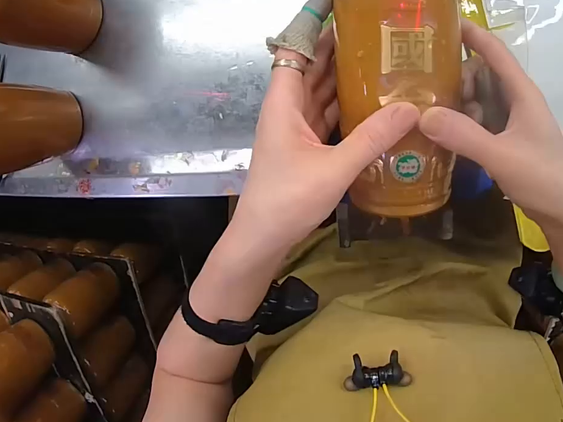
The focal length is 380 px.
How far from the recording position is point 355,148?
0.200 metres

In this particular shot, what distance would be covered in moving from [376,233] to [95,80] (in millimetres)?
342

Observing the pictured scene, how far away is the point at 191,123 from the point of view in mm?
355

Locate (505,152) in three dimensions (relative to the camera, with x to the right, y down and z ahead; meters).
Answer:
(0.126, -0.030, 0.184)

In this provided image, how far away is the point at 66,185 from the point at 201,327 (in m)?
0.245

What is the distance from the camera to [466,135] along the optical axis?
191 millimetres

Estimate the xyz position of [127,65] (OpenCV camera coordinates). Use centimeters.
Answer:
(-17.2, -14.5, 35.8)

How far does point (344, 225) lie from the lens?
1.044 feet

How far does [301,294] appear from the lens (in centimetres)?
31.3

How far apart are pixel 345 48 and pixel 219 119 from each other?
0.169 meters

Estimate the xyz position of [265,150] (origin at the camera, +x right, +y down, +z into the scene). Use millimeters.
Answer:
(-10, -35, 214)

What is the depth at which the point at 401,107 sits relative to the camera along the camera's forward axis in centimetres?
19.5

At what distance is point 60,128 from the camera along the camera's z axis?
367 mm

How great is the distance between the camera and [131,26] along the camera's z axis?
0.346 m

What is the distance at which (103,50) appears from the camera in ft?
1.173
